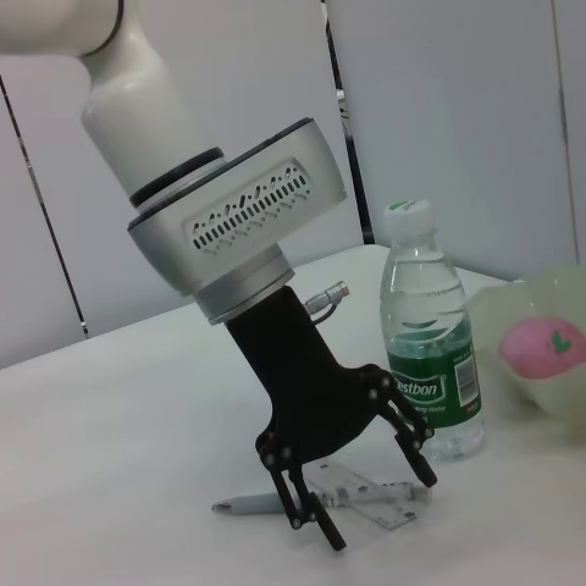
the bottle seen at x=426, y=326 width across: 56 mm
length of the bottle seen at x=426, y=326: 181 mm
